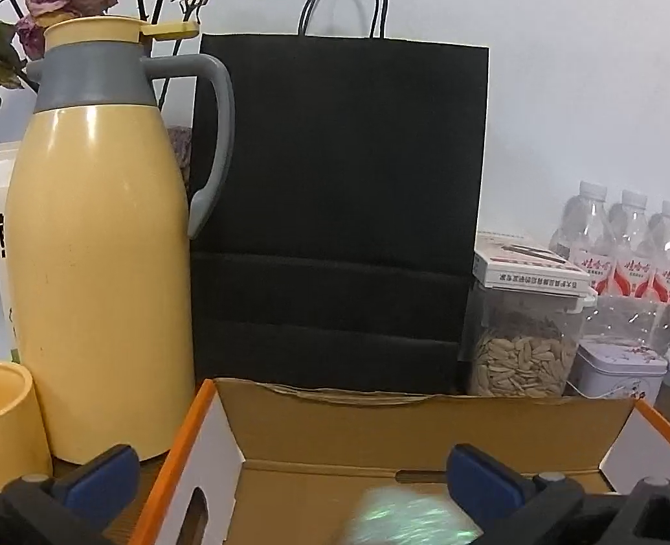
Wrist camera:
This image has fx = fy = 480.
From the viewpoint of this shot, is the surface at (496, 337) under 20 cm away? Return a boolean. False
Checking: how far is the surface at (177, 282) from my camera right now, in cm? 32.6 cm
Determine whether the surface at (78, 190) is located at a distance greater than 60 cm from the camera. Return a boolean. False
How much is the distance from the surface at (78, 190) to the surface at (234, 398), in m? 0.169 m
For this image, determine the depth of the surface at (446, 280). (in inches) 16.5 in
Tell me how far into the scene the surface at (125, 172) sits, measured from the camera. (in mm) 280 mm
